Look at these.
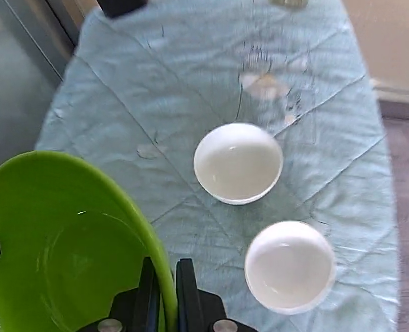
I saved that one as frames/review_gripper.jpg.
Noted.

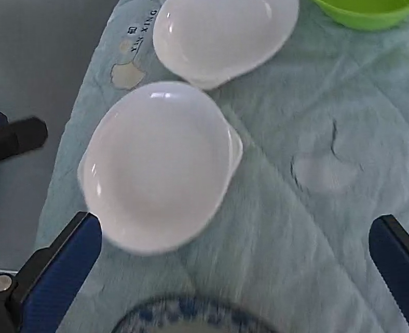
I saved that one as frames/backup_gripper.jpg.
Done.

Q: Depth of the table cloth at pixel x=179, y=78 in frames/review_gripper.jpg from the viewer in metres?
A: 0.524 metres or so.
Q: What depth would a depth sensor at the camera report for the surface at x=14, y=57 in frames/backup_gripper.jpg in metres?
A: 0.639 metres from the camera.
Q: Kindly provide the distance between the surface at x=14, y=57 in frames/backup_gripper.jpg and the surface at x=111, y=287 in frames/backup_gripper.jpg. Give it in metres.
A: roughly 0.633 metres
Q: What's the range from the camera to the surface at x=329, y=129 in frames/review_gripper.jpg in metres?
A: I'd estimate 0.437 metres.
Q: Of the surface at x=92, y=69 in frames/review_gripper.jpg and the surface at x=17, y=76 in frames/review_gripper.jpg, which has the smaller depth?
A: It's the surface at x=92, y=69 in frames/review_gripper.jpg.
